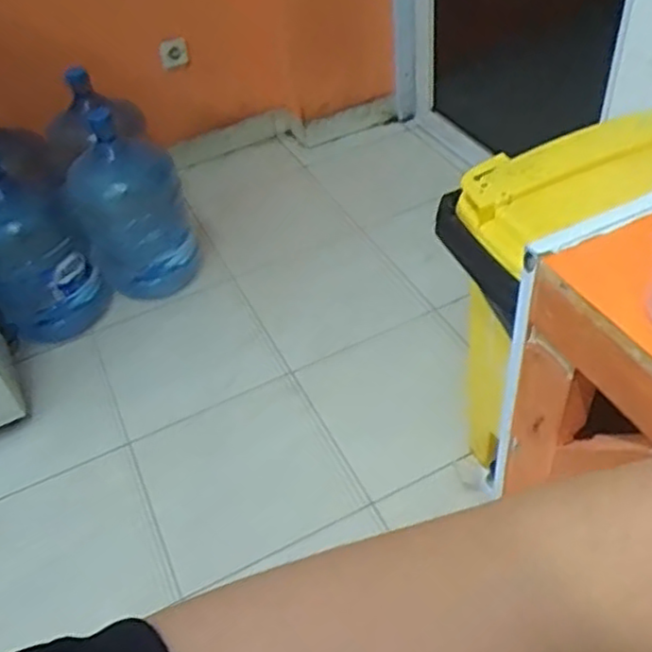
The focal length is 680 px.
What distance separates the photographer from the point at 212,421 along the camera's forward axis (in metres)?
1.533

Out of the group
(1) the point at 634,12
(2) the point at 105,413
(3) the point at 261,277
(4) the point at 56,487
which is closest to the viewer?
(1) the point at 634,12

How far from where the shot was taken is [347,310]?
1719 mm

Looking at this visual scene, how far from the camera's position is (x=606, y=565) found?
15.9 cm

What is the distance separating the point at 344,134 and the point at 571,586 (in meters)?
2.150

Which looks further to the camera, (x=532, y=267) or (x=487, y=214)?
(x=487, y=214)

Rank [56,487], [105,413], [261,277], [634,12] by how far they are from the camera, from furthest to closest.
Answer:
[261,277] → [105,413] → [56,487] → [634,12]

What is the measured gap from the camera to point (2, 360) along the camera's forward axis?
1689 mm

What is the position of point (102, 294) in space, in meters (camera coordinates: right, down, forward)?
(-0.560, -0.079, 1.706)

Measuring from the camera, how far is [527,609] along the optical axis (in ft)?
0.521

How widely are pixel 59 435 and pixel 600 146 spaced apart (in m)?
1.294

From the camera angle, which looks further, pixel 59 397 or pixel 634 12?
pixel 59 397

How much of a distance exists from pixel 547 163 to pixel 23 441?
50.59 inches

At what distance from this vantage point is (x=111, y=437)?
5.193ft

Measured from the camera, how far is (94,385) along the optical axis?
163.7 cm

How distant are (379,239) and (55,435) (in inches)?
39.25

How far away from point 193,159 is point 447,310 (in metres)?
0.957

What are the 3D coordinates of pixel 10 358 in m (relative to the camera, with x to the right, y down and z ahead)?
(-0.781, 0.081, 1.689)

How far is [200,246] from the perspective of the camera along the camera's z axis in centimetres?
174.9

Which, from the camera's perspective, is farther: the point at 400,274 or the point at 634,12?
the point at 400,274

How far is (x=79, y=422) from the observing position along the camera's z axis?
1607mm

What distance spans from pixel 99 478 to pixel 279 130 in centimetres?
127.7

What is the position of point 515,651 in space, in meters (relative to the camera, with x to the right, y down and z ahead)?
(0.044, 0.075, 0.157)
